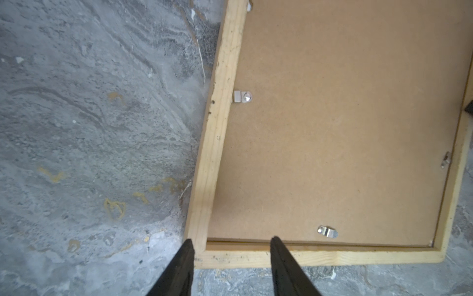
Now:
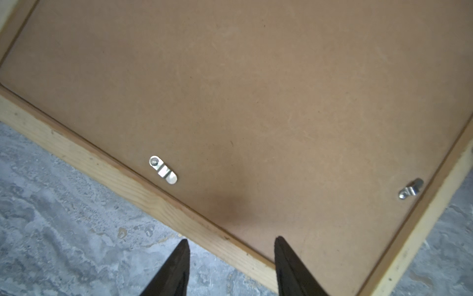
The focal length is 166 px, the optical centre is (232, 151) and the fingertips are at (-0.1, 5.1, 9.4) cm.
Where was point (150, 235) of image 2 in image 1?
[111, 243]
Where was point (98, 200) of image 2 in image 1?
[39, 211]
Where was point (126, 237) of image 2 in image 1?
[79, 250]
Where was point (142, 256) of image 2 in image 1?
[100, 269]
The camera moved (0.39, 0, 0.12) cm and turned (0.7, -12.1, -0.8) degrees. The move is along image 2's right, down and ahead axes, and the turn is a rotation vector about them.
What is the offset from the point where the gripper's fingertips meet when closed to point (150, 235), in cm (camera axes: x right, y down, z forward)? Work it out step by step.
Match in image 1: (111, 243)
Lens distortion: small
Corrected for the turn = (111, 243) rotated by (-0.7, 12.1, 0.8) degrees = (156, 233)
Disparity in x = 156 - 150 = 6 px, too small to triangulate
Depth by eye ≈ 13.5 cm
Right of the camera ≈ -6.6 cm
Down from the camera ≈ 6.3 cm
From the fingertips = (right, down, depth) - fingertips = (-6.6, 6.3, 13.5) - (-0.1, 5.1, 9.4) = (-6.5, 1.2, 4.1) cm
If I closed now, would that point be between the fingertips? no
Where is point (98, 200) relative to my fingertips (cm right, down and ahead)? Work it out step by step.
Match in image 1: (39, 211)
Lens distortion: small
Corrected for the turn = (39, 211) rotated by (-0.7, 12.1, 0.8) degrees = (105, 200)
Disparity in x = 105 - 98 = 7 px, too small to triangulate
Depth by eye ≈ 13.0 cm
Right of the camera ≈ -10.5 cm
Down from the camera ≈ 3.5 cm
From the fingertips = (right, down, depth) - fingertips = (-10.5, 3.5, 13.0) - (-0.1, 5.1, 9.4) = (-10.4, -1.6, 3.6) cm
If I closed now, would that point be between the fingertips? no
